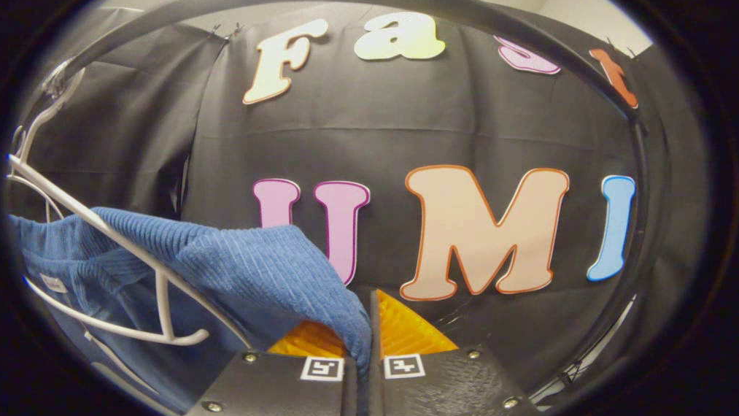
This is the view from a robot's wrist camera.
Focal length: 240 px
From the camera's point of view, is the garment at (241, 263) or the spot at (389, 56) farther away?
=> The spot at (389, 56)
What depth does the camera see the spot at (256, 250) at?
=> 10.1 cm
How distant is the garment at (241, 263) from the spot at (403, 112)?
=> 47.2 cm
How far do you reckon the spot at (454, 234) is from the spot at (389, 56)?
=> 50.2 cm
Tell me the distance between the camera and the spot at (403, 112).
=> 46.1 cm
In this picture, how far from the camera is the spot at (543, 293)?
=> 39.1 cm
